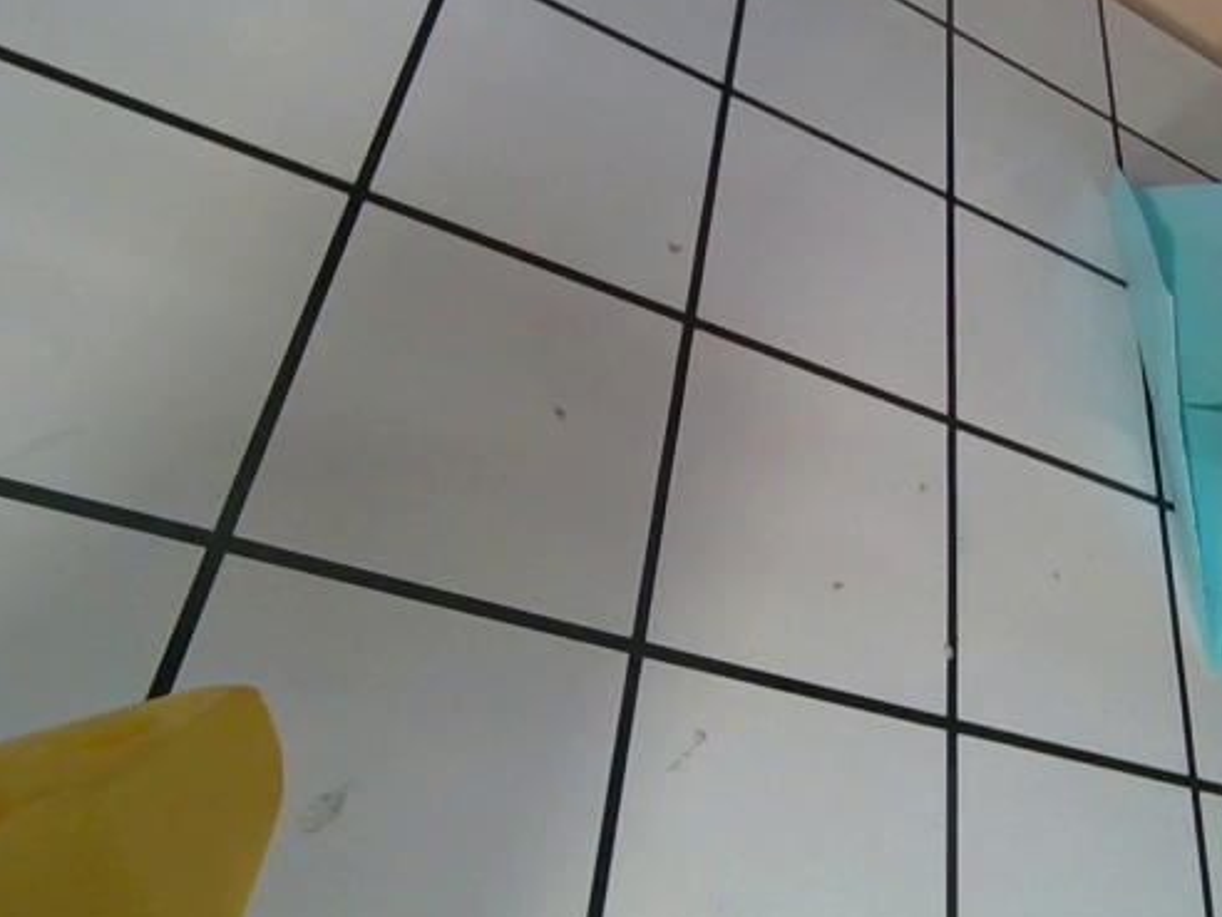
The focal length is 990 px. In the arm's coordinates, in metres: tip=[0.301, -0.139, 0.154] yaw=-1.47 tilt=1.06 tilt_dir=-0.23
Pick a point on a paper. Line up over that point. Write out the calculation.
Paper: at (1205, 249)
Where the gripper would land: (401, 839)
Error right in the picture ≈ 0.293 m
Error up in the picture ≈ 0.243 m
Picture right, in the arm's axes = (cos(yaw), sin(yaw)) = (cos(-1.47), sin(-1.47)) = (0.101, -0.995)
Picture up, in the arm's axes = (-sin(yaw), cos(yaw)) = (0.995, 0.101)
Move = error right × picture right + error up × picture up = 0.293 × (0.101, -0.995) + 0.243 × (0.995, 0.101) = (0.271, -0.267) m
Target = tip + move = (0.301, -0.139) + (0.271, -0.267) = (0.572, -0.406) m
Length of the move = √(0.271² + (-0.267)²) = 0.380 m
Lined up already (within 0.02 m)? 0.380 ≥ 0.02, so no
